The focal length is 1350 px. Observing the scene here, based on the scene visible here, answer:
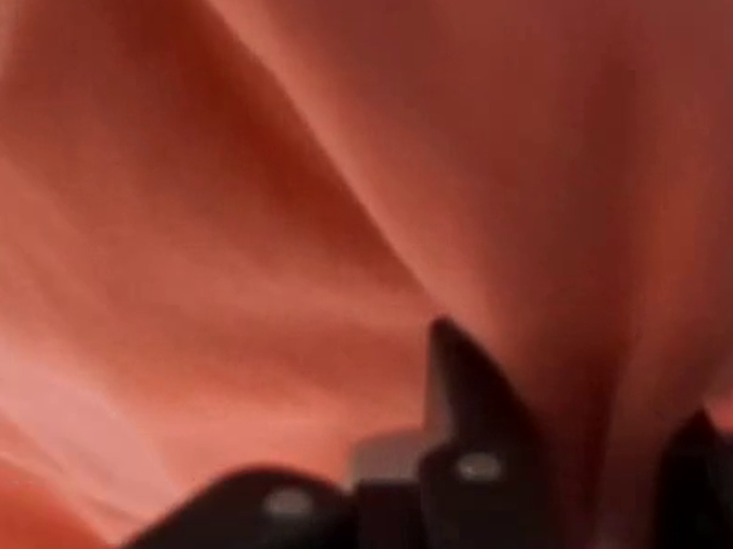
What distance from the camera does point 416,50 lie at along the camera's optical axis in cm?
15.1

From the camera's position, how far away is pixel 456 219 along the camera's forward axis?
0.15 metres

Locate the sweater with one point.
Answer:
(245,79)

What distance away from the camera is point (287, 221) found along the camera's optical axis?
0.18m

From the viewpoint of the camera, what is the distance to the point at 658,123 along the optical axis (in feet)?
0.49

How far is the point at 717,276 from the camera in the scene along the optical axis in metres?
0.15

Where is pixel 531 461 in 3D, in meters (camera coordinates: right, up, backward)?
(0.016, -0.018, -0.130)

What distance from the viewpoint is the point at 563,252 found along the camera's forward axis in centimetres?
14.6

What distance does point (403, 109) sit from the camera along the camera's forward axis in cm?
15.0

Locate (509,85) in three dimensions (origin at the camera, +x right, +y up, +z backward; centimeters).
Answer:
(1.6, 2.1, -14.9)

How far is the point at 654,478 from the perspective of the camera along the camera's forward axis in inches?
5.67
